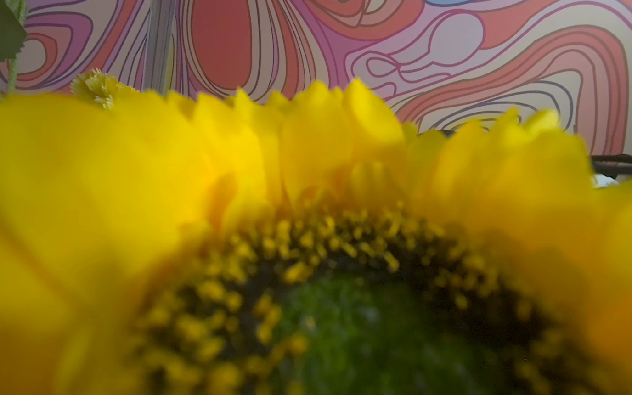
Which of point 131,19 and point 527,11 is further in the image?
point 131,19

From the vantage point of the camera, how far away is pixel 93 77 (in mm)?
232

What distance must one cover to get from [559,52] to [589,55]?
0.049 meters

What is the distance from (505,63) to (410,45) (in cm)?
17.4

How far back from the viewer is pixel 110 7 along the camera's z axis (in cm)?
60.3

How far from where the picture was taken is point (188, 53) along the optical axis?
2.415ft

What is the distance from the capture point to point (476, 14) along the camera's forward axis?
54.1 cm

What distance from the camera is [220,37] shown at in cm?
69.8

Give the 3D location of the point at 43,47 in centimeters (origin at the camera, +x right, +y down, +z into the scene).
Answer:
(-45.9, -23.6, 53.4)

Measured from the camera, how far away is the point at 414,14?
0.568 m

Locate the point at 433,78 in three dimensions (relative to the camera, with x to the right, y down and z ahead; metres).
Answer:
(0.232, -0.219, 0.603)

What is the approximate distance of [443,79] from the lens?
0.598m

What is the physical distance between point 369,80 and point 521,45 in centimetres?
27.2

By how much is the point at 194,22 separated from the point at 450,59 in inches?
21.71

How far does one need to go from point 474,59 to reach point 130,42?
2.316 feet

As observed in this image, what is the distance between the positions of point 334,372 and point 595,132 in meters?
0.735

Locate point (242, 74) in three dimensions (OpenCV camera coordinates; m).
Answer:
(-0.167, -0.265, 0.718)

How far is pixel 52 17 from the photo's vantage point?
1.723 feet

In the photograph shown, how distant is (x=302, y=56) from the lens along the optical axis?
659 mm
